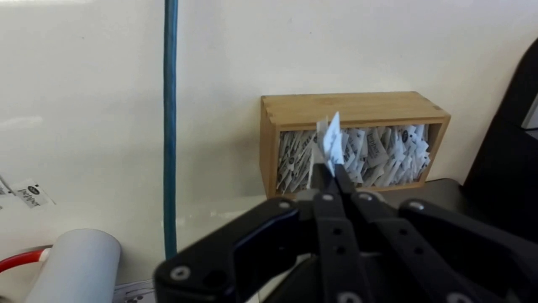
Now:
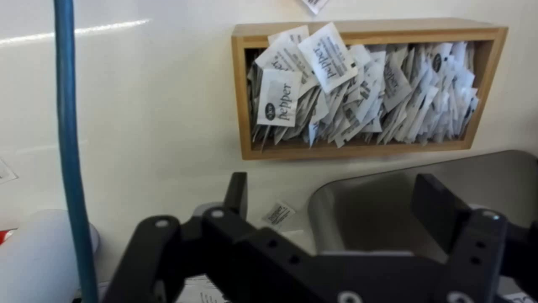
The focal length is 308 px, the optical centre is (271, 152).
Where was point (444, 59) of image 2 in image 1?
[409, 135]
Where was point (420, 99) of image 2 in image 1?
[393, 161]
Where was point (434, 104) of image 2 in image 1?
[402, 165]
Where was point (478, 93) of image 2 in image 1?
[430, 155]
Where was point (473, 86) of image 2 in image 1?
[427, 151]
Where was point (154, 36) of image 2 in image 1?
[197, 100]
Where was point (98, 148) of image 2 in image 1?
[135, 181]
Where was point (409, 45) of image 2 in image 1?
[386, 126]
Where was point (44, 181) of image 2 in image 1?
[80, 207]
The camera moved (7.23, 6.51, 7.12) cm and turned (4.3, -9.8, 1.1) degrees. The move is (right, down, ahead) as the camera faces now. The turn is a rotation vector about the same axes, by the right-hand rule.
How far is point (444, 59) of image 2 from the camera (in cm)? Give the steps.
Same point in image 1: (409, 135)
Lens distortion: small
Without the rotation = (409, 135) rotated by (-4.3, 9.8, -1.1) degrees = (478, 154)
Parallax in y = 154 - 59 = 95 px
Pixels from centre = 154 - 152 = 2 px
Depth = (focal length * move down - pixels from centre * move ahead) / parallax = (308 * 6.51 - 2 * 7.12) / 95 = (2005.08 - 14.24) / 95 = 1990.84 / 95 = 21.0 cm
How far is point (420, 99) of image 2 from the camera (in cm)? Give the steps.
Same point in image 1: (393, 161)
Lens distortion: small
Without the rotation = (393, 161) rotated by (-4.3, 9.8, -1.1) degrees = (460, 183)
Parallax in y = 183 - 99 = 84 px
Pixels from centre = 183 - 152 = 31 px
Depth = (focal length * move down - pixels from centre * move ahead) / parallax = (308 * 6.51 - 31 * 7.12) / 84 = (2005.08 - 220.72) / 84 = 1784.36 / 84 = 21.2 cm
